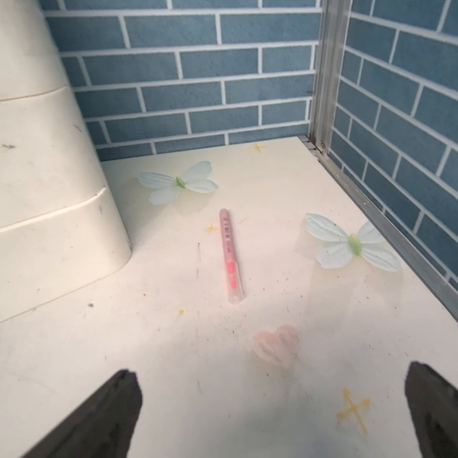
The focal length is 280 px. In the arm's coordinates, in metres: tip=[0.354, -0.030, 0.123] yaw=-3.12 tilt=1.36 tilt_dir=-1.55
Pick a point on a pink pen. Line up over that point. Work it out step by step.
Pink pen: pixel (234, 285)
Spot straight below the gripper: below the image
Error right in the image ~ -0.029 m
Error up in the image ~ 0.124 m
Image right, in the arm's axes = (cos(yaw), sin(yaw)) = (cos(-3.12), sin(-3.12)) = (-1.000, -0.022)
Image up, in the arm's axes = (-sin(yaw), cos(yaw)) = (0.022, -1.000)
Move = error right * image right + error up * image up = -0.029 * (-1.000, -0.022) + 0.124 * (0.022, -1.000) = (0.032, -0.123) m
Target = tip + move = (0.354, -0.030) + (0.032, -0.123) = (0.386, -0.153) m
Length of the move = sqrt(0.032**2 + (-0.123)**2) = 0.127 m
Lined up before the move (within 0.02 m)? 0.127 >= 0.02, so no
